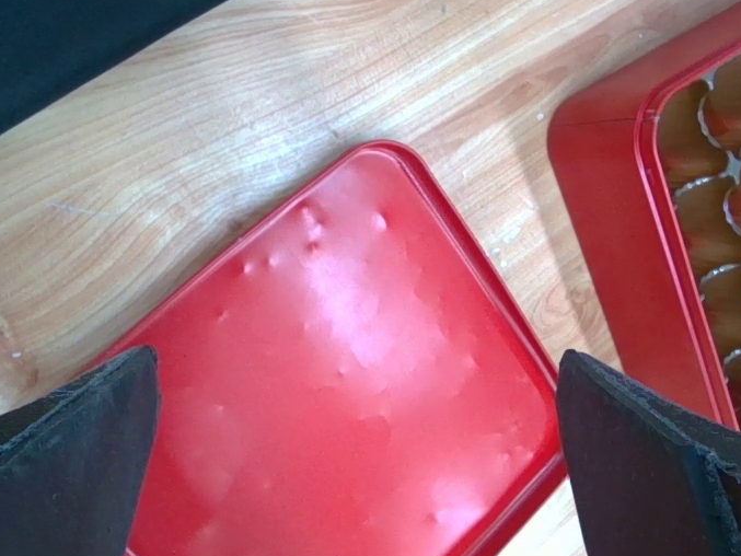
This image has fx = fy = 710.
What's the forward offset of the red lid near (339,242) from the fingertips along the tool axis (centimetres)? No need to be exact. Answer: Approx. 11 centimetres.
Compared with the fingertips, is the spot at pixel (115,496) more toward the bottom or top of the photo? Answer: Bottom.
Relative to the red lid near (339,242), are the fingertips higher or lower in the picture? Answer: Lower.
